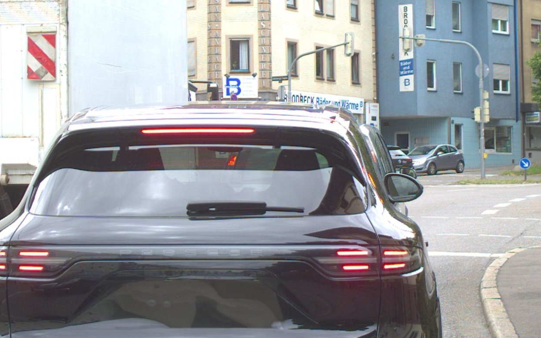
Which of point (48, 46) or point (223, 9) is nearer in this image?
point (48, 46)

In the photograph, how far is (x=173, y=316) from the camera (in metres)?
5.54

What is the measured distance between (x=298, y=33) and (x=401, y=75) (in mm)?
9940

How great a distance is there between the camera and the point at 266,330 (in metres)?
5.57

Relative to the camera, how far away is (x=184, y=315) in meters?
5.52

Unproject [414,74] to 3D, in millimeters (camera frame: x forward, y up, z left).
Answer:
(78224, 4858, -7508)

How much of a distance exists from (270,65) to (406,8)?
12395mm

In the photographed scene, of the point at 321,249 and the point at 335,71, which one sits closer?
the point at 321,249

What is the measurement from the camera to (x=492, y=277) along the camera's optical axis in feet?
51.0

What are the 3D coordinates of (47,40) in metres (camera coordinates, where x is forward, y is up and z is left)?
(12.95, 1.10, 1.93)

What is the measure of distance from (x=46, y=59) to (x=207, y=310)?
792cm

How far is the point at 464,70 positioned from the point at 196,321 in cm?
7566

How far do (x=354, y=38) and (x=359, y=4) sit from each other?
1.85 m

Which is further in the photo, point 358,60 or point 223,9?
point 358,60

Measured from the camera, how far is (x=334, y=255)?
5595 mm

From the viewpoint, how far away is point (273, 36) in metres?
69.0

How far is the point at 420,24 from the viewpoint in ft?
256

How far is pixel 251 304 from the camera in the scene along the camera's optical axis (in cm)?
552

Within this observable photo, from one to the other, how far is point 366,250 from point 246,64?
63.9 metres

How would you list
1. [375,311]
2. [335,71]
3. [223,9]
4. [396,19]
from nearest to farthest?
[375,311] → [223,9] → [335,71] → [396,19]

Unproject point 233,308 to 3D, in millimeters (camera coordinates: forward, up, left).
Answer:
(5602, -518, 137)

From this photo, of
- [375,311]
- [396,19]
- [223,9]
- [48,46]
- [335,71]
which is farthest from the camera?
[396,19]

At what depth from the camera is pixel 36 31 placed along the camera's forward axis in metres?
13.1
